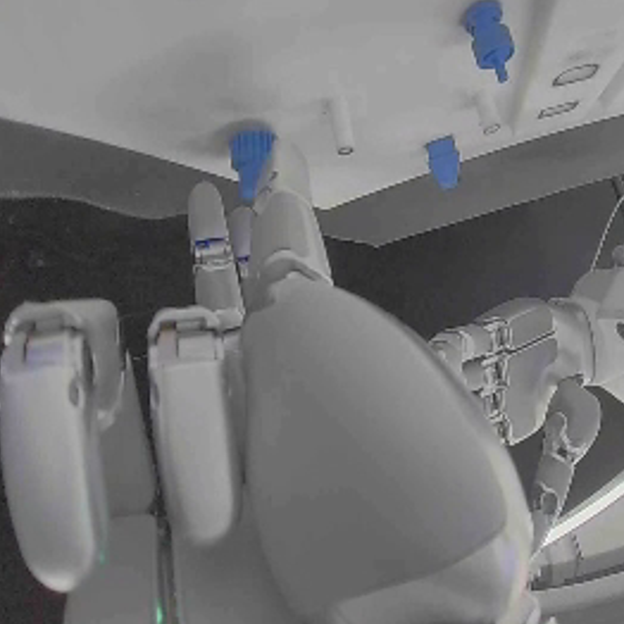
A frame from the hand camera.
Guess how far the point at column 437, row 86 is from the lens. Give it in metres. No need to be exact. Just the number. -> 0.13
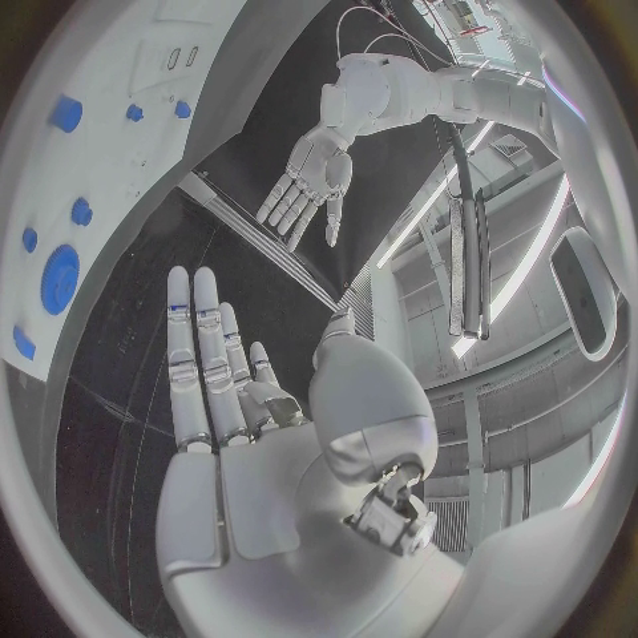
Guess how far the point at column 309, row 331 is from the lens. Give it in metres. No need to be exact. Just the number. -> 1.08
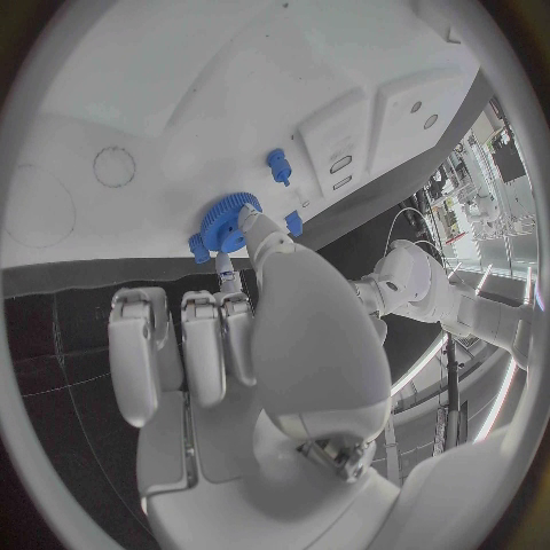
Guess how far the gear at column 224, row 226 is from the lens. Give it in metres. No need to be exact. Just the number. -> 0.13
